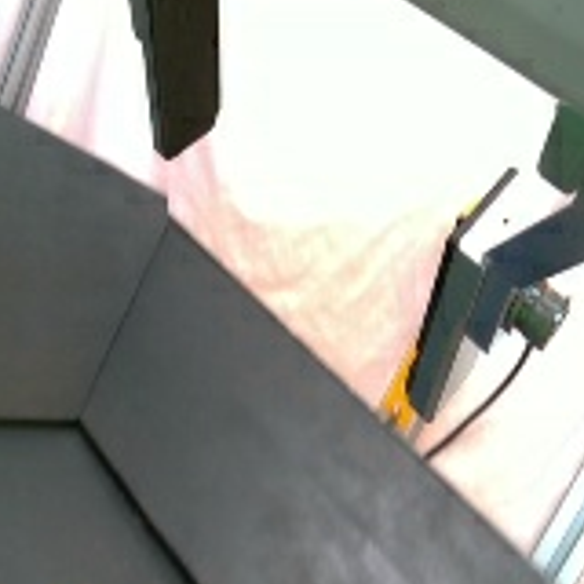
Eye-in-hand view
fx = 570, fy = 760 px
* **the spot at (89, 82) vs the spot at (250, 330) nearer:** spot at (250, 330)
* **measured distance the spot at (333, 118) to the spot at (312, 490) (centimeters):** 34
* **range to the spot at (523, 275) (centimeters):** 10
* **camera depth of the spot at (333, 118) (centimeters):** 68
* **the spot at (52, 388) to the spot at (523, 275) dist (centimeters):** 47
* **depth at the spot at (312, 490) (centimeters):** 48
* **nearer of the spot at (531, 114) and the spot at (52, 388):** spot at (52, 388)
